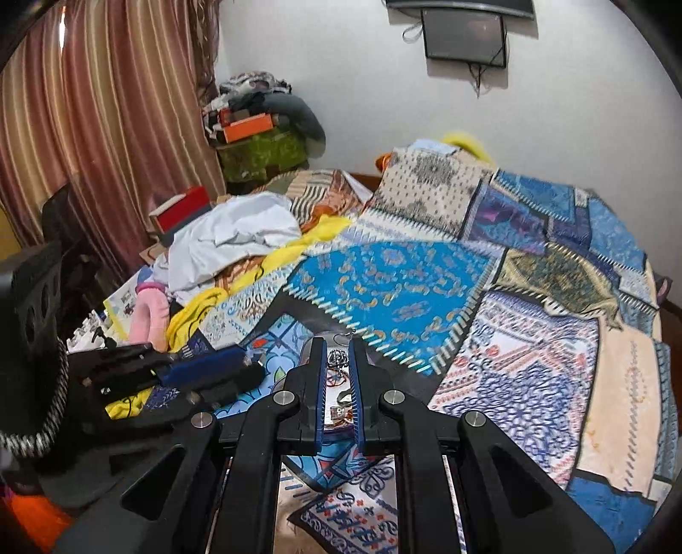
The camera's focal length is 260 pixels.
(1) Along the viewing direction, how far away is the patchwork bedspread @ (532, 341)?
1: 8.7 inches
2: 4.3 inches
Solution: 1
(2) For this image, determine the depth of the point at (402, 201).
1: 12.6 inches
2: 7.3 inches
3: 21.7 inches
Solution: 3
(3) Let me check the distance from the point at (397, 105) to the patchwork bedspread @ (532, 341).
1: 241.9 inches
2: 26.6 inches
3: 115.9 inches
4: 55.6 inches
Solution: 4
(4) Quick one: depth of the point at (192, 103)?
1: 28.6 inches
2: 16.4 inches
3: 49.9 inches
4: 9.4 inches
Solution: 3
